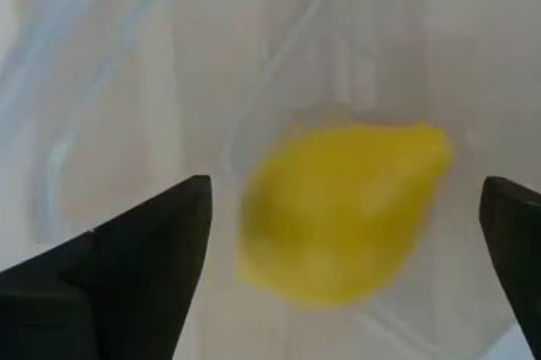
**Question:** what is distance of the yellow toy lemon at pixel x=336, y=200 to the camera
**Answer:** Approximately 4.8in.

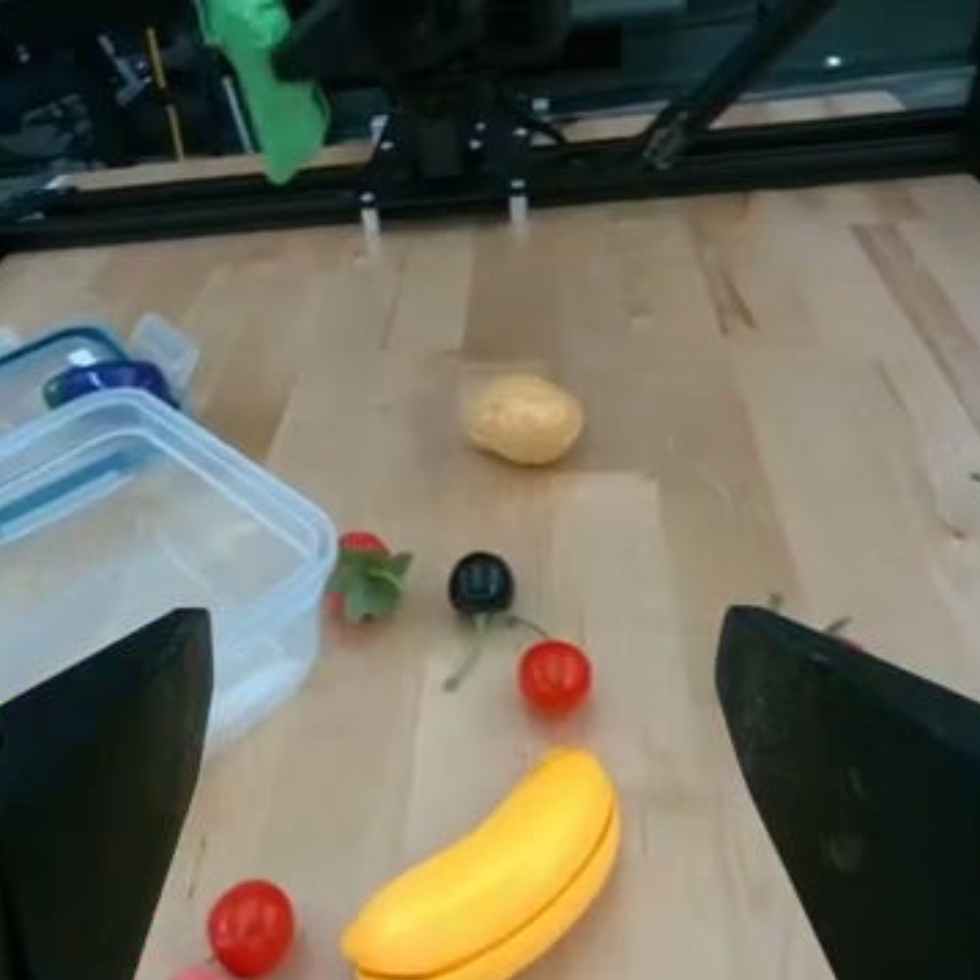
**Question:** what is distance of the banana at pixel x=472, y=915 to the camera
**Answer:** Approximately 9.1in.

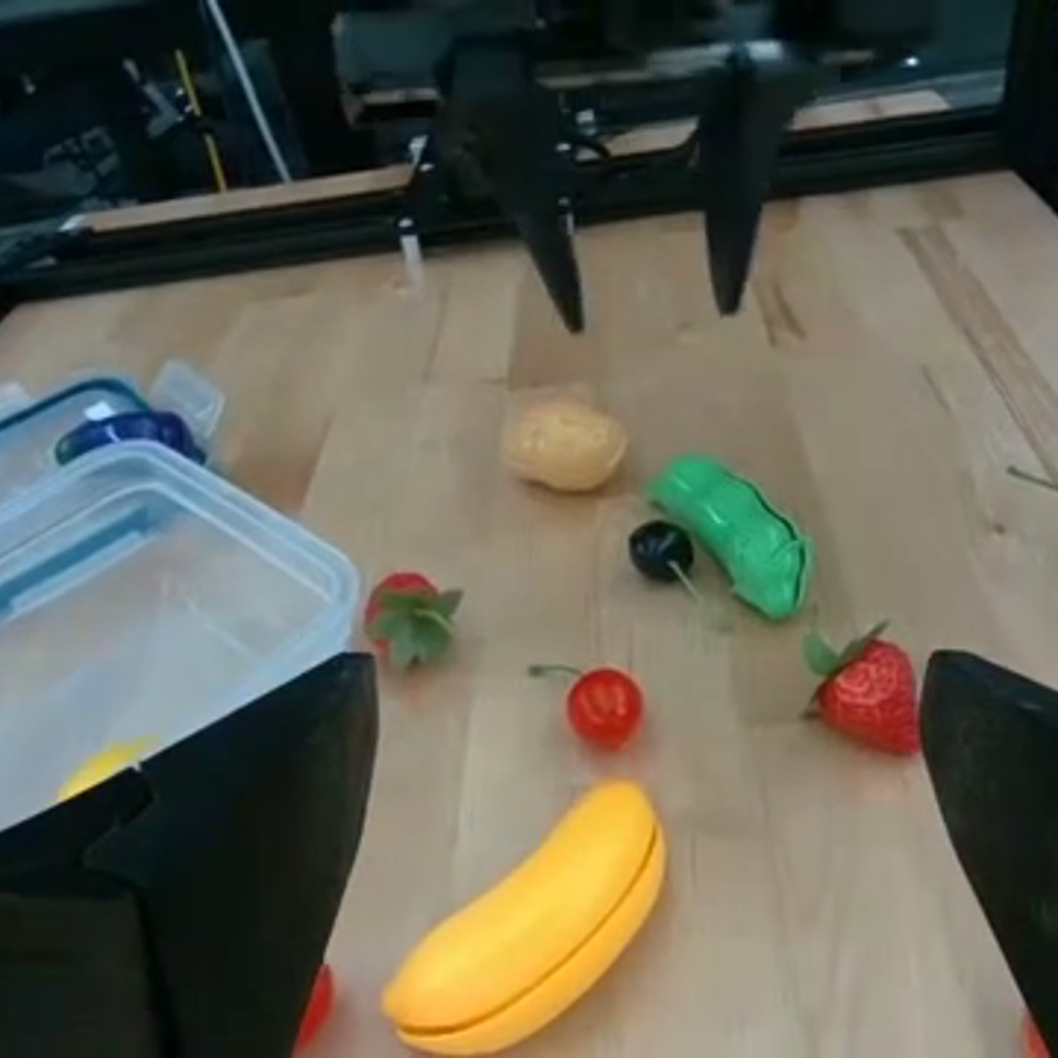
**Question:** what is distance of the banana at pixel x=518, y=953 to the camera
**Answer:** Approximately 9.5in.

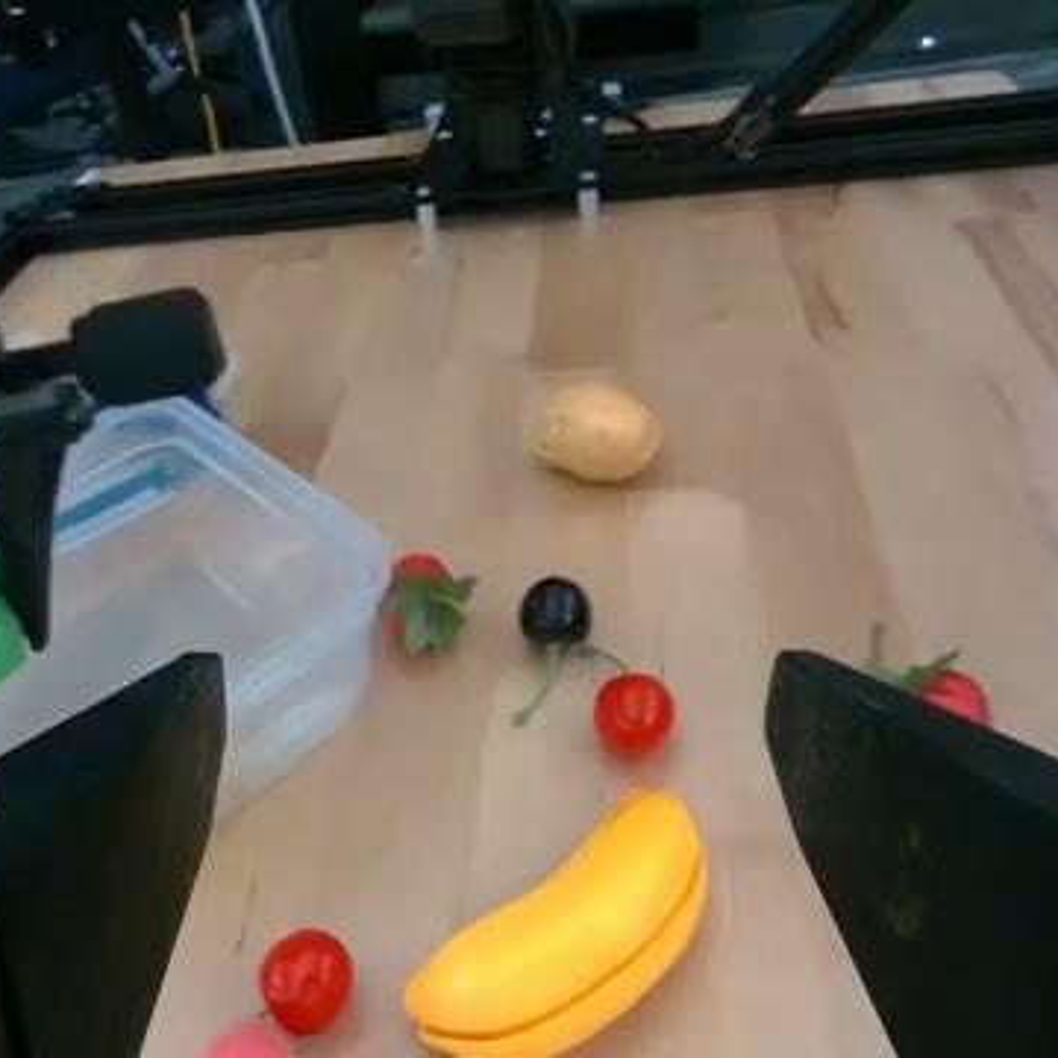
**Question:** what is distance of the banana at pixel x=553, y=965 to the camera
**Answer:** Approximately 9.0in.

